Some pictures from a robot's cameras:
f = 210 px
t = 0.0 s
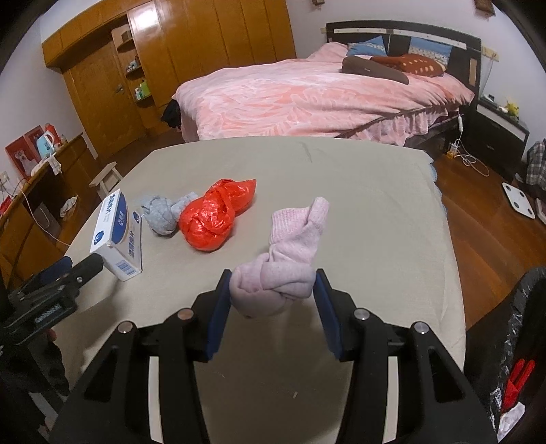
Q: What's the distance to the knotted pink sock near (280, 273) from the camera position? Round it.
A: 10 cm.
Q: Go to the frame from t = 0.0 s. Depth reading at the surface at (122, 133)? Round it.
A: 245 cm.
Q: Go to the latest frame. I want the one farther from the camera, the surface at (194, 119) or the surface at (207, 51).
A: The surface at (207, 51).
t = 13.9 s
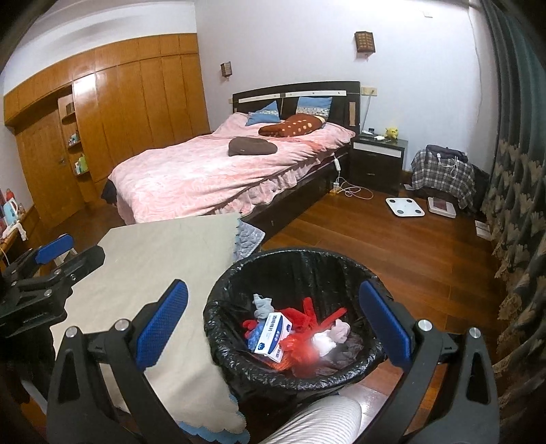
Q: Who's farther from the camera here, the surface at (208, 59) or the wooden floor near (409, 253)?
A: The surface at (208, 59).
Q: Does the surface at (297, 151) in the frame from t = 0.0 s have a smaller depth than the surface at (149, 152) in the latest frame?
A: Yep.
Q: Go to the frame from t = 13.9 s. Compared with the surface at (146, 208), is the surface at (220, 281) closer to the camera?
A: Yep.
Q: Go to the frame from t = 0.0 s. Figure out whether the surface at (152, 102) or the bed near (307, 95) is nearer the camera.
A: The bed near (307, 95).
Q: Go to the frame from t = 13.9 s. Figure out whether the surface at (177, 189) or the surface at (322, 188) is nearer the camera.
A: The surface at (177, 189).
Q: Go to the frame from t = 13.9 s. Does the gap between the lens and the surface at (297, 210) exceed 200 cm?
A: Nope.
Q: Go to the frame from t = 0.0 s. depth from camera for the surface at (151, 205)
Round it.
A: 19 cm.
